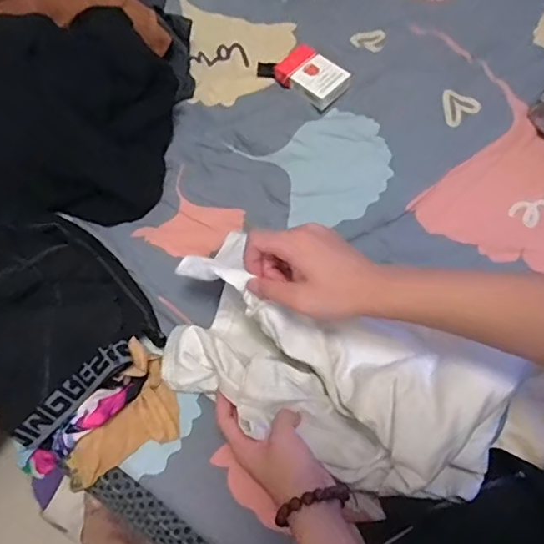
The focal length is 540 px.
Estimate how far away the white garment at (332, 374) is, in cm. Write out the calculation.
Opposite edges: (176, 272), (504, 421)
Actual size ≈ 35.4 cm
Size in pixels = √((504 - 176)² + (421 - 272)²) = 360 px
Depth = focal length · actual size / size in pixels = 540 · 35.4 / 360 = 53.1 cm
